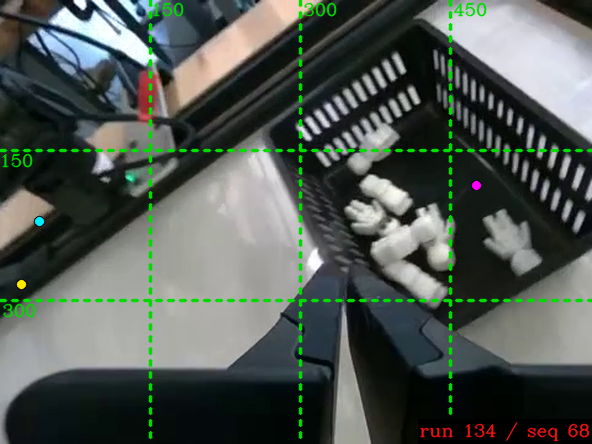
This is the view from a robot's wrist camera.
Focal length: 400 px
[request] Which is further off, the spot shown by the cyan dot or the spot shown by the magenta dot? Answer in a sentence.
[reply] The spot shown by the cyan dot is further away.
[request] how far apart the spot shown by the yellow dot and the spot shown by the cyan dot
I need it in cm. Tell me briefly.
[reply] About 6.7 centimeters.
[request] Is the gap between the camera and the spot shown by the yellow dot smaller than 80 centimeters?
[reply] Yes.
